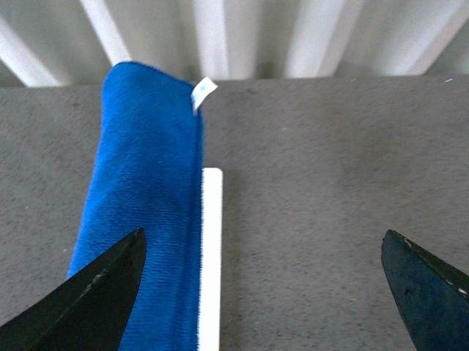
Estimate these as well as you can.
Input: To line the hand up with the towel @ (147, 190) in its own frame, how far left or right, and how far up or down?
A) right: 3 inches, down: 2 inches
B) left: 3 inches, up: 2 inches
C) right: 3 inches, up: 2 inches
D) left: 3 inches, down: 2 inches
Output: D)
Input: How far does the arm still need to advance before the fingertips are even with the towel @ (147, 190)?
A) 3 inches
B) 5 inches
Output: B)
